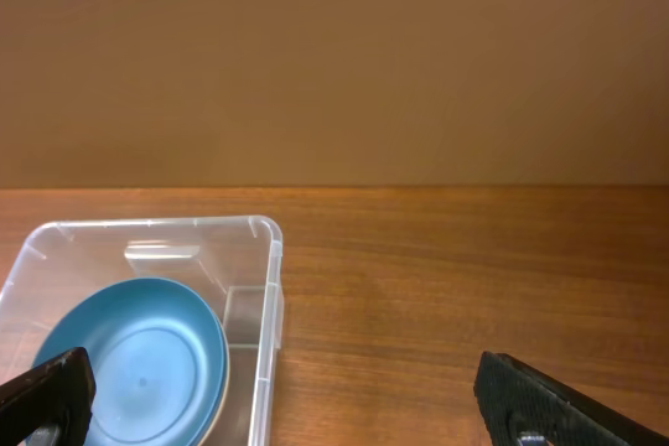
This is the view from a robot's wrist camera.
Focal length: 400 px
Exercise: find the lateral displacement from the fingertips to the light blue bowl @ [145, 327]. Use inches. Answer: From here, 6.6 in left.
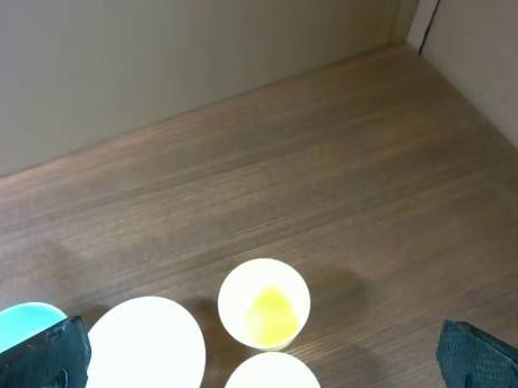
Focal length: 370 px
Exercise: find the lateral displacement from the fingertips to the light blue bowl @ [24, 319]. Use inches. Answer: From here, 9.9 in left.
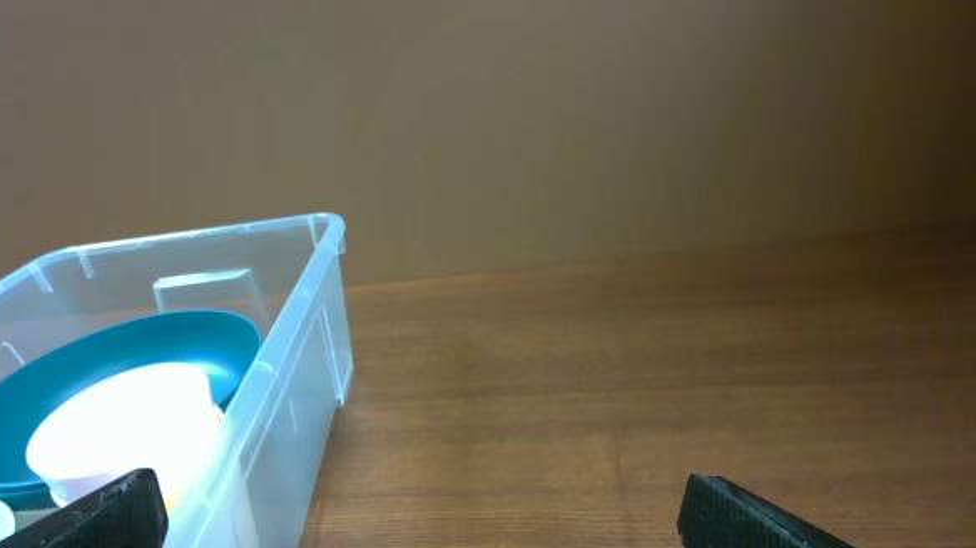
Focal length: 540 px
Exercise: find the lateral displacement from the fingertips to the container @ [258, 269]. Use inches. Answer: From here, 6.2 in left.
